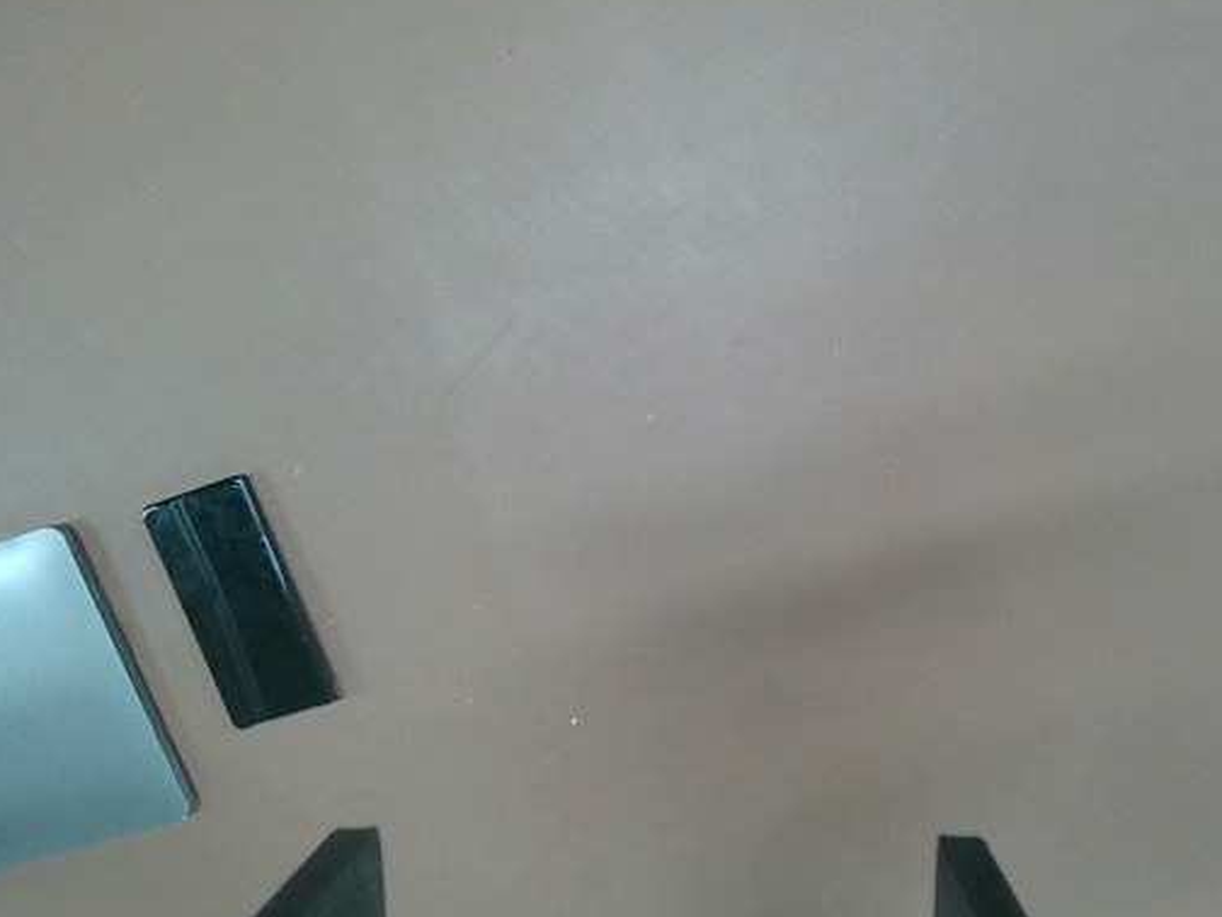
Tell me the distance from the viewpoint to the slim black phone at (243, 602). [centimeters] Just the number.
60.9

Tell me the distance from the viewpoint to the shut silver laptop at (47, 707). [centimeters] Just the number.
62.3

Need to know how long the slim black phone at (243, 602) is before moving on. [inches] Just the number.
6.3

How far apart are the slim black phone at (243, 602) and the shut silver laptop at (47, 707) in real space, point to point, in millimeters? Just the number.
159

